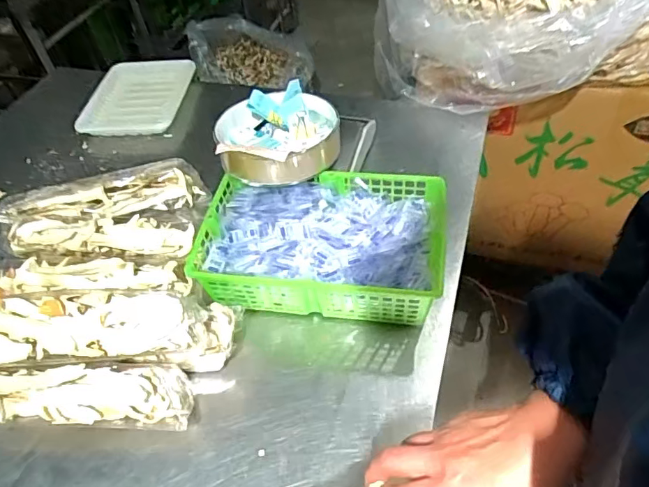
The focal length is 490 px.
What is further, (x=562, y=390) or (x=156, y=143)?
(x=156, y=143)

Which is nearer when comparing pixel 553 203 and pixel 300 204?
pixel 300 204

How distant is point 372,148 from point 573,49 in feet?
1.273

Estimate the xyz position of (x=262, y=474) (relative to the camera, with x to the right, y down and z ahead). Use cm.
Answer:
(-7.3, 27.2, 57.2)

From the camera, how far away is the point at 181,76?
114.1cm

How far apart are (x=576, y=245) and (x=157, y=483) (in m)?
1.132

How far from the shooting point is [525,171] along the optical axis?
3.835 ft

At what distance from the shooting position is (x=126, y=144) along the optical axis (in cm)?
102.9

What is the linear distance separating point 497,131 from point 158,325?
34.89 inches

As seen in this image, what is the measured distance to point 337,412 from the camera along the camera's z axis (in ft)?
2.003

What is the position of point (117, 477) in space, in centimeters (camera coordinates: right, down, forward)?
(-24.9, 28.2, 58.6)

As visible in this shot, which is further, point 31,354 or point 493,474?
point 31,354

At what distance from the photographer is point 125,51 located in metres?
2.323

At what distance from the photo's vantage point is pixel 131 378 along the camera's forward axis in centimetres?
58.1

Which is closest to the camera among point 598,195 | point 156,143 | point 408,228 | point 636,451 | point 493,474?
point 636,451

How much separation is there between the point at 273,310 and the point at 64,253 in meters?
0.344

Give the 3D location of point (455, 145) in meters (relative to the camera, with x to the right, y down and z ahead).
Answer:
(0.252, -0.189, 0.937)

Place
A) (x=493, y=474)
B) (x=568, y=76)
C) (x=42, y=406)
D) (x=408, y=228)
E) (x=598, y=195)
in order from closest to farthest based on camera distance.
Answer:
1. (x=493, y=474)
2. (x=42, y=406)
3. (x=408, y=228)
4. (x=568, y=76)
5. (x=598, y=195)

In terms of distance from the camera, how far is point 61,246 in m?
0.753

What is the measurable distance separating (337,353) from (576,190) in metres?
0.811

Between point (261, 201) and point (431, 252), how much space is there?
26.7 cm

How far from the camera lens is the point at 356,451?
57.6cm

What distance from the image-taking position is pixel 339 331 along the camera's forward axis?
2.267 feet
